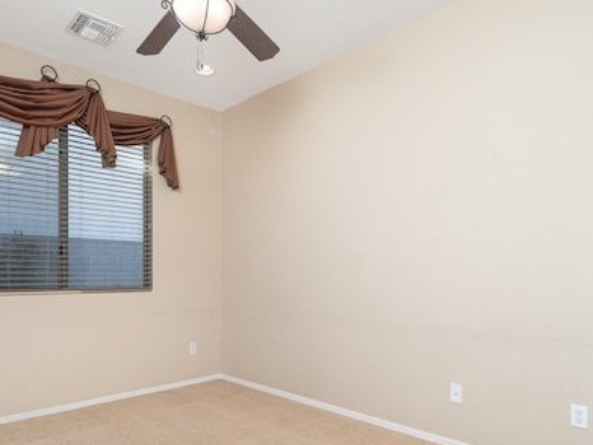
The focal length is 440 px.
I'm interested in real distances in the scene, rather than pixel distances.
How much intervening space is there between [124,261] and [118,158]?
3.04 ft

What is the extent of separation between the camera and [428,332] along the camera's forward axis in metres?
2.98

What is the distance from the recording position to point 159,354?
12.9ft

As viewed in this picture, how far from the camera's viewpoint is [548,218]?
8.42ft

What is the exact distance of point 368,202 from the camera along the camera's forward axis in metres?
3.38

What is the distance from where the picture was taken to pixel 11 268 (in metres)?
3.11

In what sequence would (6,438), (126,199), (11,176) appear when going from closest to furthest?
(6,438) → (11,176) → (126,199)

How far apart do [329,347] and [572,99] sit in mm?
2253

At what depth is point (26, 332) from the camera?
3.12 meters

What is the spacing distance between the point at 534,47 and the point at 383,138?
3.32 feet

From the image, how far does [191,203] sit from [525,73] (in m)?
2.92

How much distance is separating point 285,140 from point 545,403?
2686mm

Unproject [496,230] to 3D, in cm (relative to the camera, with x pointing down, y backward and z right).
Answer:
(6, -274, 115)

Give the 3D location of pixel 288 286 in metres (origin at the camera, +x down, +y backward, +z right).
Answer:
(0.57, -3.89, -0.09)

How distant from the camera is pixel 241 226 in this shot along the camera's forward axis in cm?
435

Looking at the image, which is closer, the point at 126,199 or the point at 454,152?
the point at 454,152

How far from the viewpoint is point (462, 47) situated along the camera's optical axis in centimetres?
296

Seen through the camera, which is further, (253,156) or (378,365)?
(253,156)

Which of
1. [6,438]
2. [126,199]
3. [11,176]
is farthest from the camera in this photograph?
[126,199]

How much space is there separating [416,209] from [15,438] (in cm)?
307

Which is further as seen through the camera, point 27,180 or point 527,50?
point 27,180

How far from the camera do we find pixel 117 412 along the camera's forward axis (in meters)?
3.26

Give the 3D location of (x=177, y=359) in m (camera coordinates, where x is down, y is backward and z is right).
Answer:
(1.31, -4.08, -1.15)
